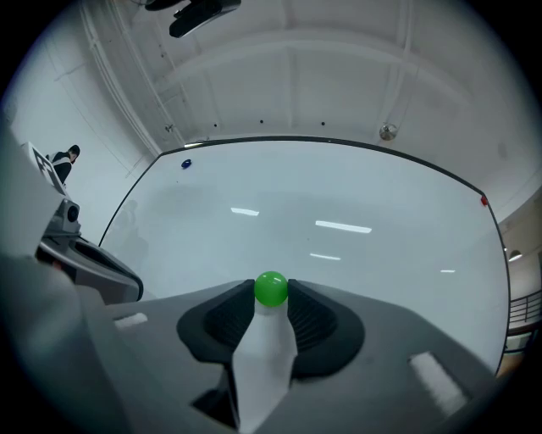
Is it the case that point 190,118 lies farther from the camera than point 230,102?
Options: Yes | No
-> Yes
Can you tell how far point 275,131 is from the camera?
Options: 2.19 meters | 1.24 meters
-> 2.19 meters
what depth is point 239,125 at
Options: 0.64 meters | 2.24 meters | 1.20 meters
-> 2.24 meters
Depth reading at point 336,109?
Options: 0.33 meters | 0.71 meters | 1.55 meters
-> 1.55 meters
depth of point 315,125
Options: 1.12 meters | 1.87 meters
-> 1.87 meters
